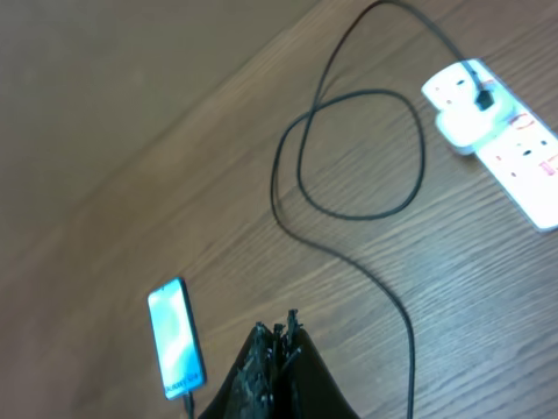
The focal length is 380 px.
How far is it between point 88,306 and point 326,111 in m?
0.540

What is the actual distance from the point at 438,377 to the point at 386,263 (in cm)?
12.6

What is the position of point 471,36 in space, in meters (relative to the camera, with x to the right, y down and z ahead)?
(0.231, -0.208, 0.444)

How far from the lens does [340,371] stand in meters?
0.427

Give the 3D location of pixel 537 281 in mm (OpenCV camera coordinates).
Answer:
(247, 68, 351)

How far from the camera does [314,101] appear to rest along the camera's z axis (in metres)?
0.535

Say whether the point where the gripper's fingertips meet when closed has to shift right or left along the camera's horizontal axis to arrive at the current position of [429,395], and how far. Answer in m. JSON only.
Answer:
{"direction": "right", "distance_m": 0.150}

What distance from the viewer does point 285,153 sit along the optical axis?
1.785 ft

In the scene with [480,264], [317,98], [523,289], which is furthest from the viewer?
[317,98]

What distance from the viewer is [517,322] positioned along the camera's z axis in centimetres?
35.2

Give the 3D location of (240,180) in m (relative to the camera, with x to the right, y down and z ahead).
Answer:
(-0.058, -0.043, 0.575)

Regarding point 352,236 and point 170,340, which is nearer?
point 352,236

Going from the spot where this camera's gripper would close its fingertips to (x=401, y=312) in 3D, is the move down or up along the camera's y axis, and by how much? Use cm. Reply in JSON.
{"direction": "down", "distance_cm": 7.7}

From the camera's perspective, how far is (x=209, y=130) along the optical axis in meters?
0.639

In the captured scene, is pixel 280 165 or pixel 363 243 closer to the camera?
pixel 363 243

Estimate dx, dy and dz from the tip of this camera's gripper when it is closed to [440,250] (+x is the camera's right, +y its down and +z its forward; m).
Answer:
(0.172, 0.010, 0.309)

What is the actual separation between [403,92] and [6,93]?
1.826 feet

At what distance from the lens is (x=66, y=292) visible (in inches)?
28.90

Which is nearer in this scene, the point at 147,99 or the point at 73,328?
the point at 147,99

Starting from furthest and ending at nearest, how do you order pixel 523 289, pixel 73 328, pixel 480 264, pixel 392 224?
1. pixel 73 328
2. pixel 392 224
3. pixel 480 264
4. pixel 523 289

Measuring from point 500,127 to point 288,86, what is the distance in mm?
308

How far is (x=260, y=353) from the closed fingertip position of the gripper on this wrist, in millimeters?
21

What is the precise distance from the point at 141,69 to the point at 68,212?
38.2cm

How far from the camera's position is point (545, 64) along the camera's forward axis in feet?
1.291

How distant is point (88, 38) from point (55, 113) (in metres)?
0.146

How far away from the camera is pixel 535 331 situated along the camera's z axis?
1.125 ft

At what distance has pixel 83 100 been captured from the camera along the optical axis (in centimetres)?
59.8
